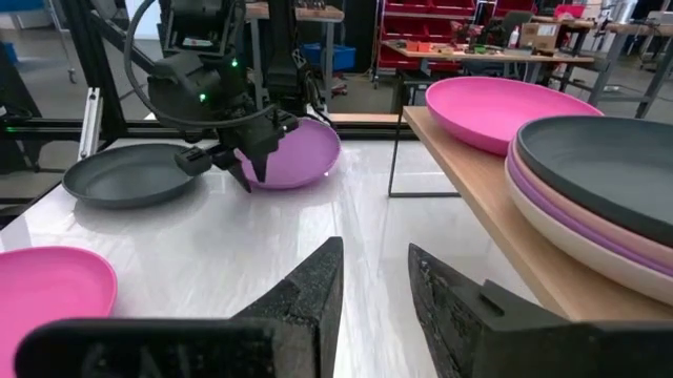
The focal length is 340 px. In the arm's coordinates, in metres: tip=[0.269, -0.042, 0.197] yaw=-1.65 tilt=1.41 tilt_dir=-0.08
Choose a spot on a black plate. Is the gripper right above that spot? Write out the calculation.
Black plate: pixel (599, 158)
Spot straight below the gripper: below the image
Error right in the image ≈ 0.190 m
Error up in the image ≈ 0.152 m
Image right, in the arm's axes = (cos(yaw), sin(yaw)) = (cos(-1.65), sin(-1.65)) = (-0.079, -0.997)
Image up, in the arm's axes = (-sin(yaw), cos(yaw)) = (0.997, -0.079)
Move = error right × image right + error up × image up = 0.190 × (-0.079, -0.997) + 0.152 × (0.997, -0.079) = (0.137, -0.201) m
Goal = tip + move = (0.269, -0.042) + (0.137, -0.201) = (0.406, -0.243) m
Length of the move = √(0.137² + (-0.201)²) = 0.243 m
Lined up (within 0.02 m)? 0.243 ≥ 0.02, so no
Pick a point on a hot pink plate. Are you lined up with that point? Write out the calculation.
Hot pink plate: pixel (482, 106)
Spot straight below the gripper: below the image
Error right in the image ≈ 0.168 m
Error up in the image ≈ 0.334 m
Image right, in the arm's axes = (cos(yaw), sin(yaw)) = (cos(-1.65), sin(-1.65)) = (-0.079, -0.997)
Image up, in the arm's axes = (-sin(yaw), cos(yaw)) = (0.997, -0.079)
Move = error right × image right + error up × image up = 0.168 × (-0.079, -0.997) + 0.334 × (0.997, -0.079) = (0.320, -0.194) m
Goal = tip + move = (0.269, -0.042) + (0.320, -0.194) = (0.589, -0.236) m
Length of the move = √(0.320² + (-0.194)²) = 0.374 m
Lined up (within 0.02 m)? 0.374 ≥ 0.02, so no
